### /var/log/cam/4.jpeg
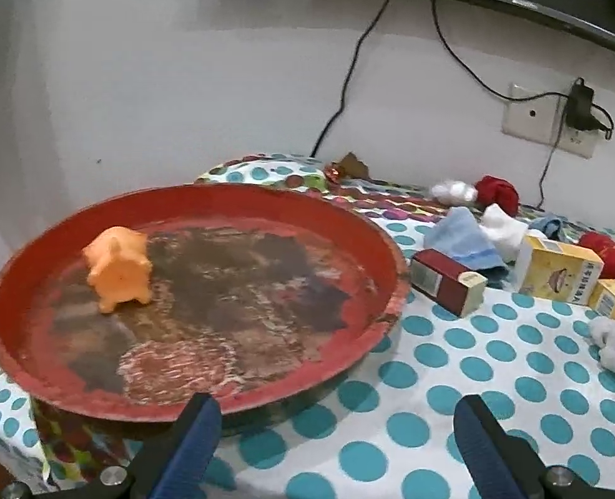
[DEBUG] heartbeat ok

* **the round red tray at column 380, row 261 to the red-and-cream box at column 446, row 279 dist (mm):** 57
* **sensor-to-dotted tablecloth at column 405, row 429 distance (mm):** 188
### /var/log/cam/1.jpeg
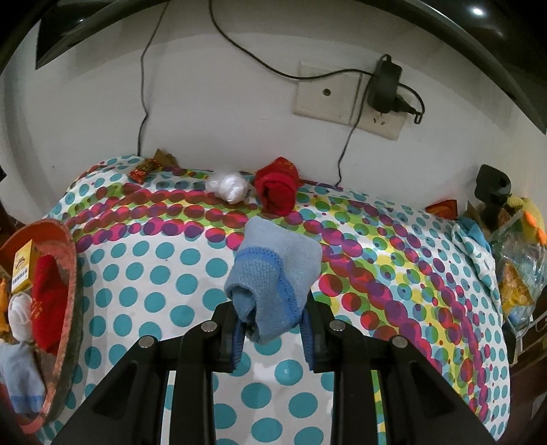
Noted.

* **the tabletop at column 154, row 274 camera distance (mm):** 204
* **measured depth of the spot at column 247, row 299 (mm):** 88
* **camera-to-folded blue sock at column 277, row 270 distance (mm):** 94
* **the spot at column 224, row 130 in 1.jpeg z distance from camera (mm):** 307
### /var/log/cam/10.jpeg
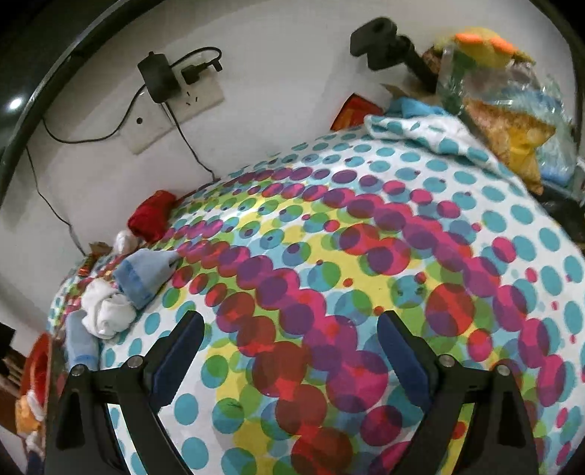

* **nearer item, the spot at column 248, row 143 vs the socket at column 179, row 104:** socket at column 179, row 104
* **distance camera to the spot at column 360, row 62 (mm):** 271
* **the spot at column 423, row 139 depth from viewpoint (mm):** 211
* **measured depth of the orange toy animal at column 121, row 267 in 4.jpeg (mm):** 256
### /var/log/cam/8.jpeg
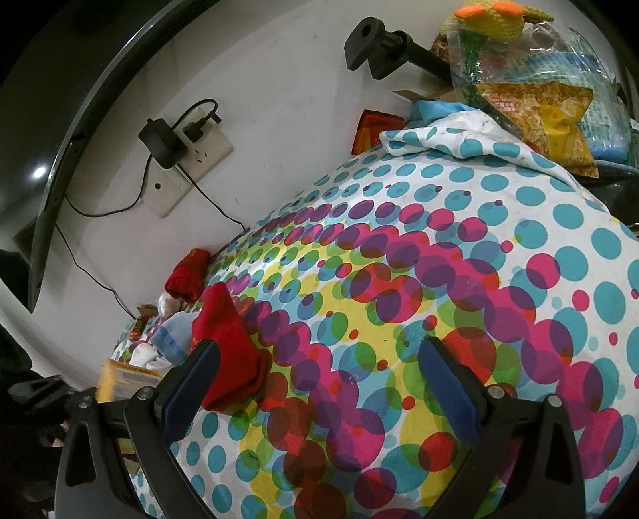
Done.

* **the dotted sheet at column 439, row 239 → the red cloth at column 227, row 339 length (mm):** 166
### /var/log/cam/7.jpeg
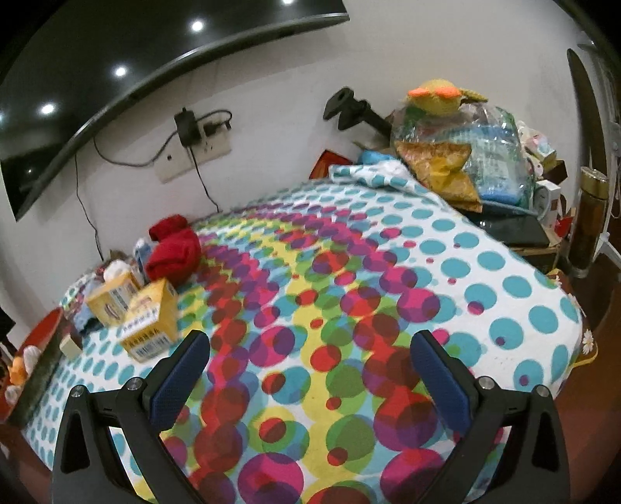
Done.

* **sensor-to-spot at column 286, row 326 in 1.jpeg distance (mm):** 93
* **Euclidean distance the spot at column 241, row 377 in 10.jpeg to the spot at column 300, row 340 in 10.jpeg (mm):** 45
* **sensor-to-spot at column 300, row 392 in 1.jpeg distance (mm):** 140
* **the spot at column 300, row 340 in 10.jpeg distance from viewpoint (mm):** 131
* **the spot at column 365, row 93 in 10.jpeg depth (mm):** 307
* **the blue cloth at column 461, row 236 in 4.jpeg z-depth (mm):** 347
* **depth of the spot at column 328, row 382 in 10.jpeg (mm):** 106
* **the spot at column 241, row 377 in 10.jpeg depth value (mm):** 124
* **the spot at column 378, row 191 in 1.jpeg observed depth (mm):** 348
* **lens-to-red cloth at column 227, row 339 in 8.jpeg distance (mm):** 166
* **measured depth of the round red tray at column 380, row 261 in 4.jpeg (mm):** 314
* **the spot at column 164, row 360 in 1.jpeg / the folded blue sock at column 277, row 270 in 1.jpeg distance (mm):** 64
